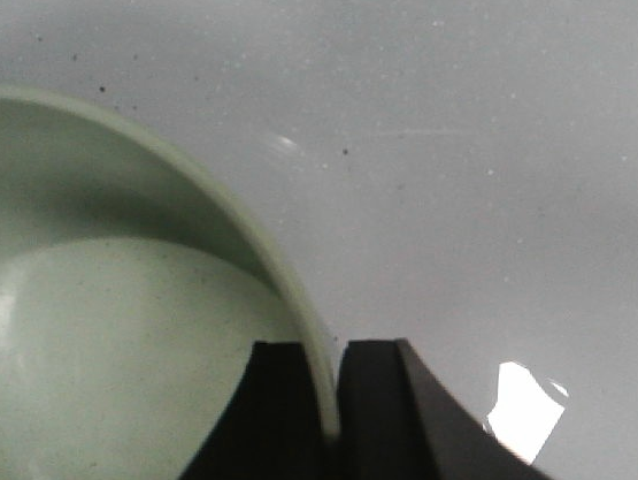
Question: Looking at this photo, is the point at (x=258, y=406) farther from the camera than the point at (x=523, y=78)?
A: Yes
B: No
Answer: B: No

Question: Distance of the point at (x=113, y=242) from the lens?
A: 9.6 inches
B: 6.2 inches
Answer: B: 6.2 inches

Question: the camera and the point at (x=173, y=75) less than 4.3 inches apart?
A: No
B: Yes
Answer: A: No

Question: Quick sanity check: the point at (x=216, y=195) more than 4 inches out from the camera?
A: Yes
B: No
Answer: A: Yes

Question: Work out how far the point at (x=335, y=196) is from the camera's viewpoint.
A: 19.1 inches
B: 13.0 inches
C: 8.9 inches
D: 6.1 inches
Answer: D: 6.1 inches

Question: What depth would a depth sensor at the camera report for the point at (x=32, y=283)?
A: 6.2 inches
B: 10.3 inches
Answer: A: 6.2 inches

